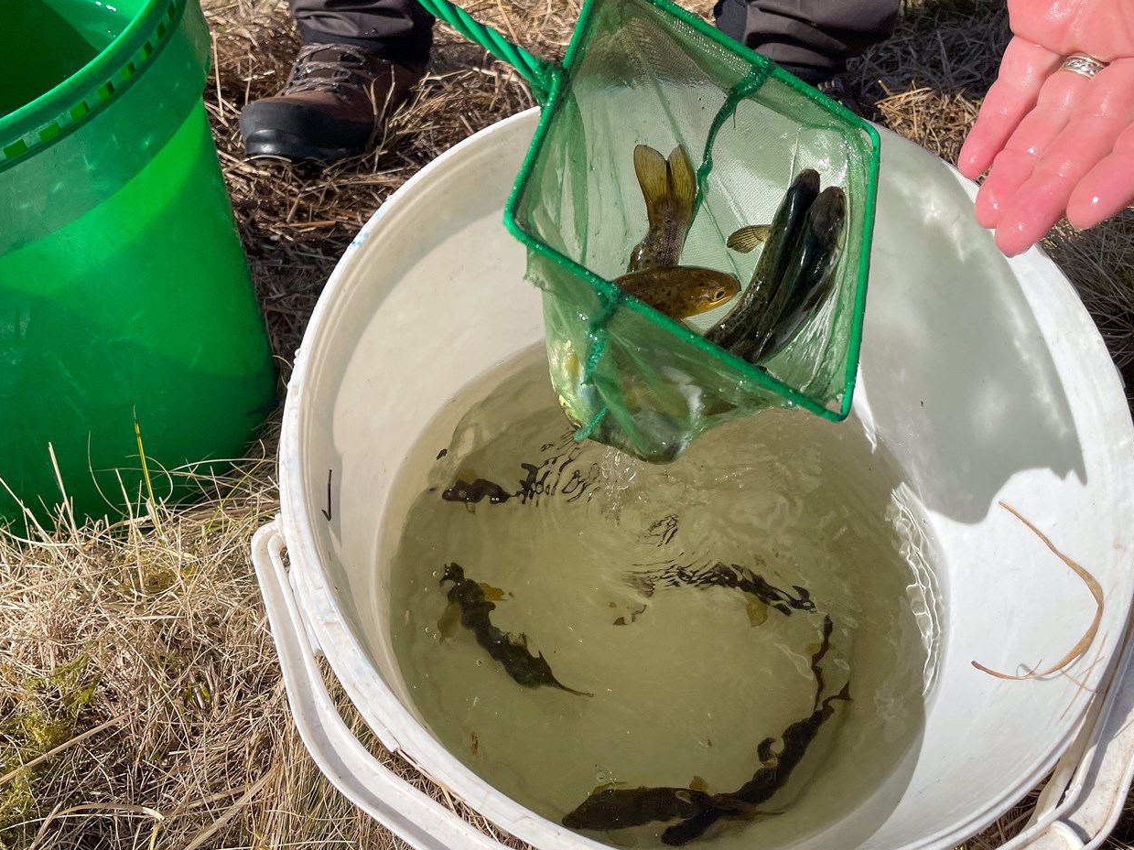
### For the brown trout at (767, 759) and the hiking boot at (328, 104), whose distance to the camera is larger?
The hiking boot.

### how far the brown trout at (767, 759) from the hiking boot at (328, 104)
50.9 cm.

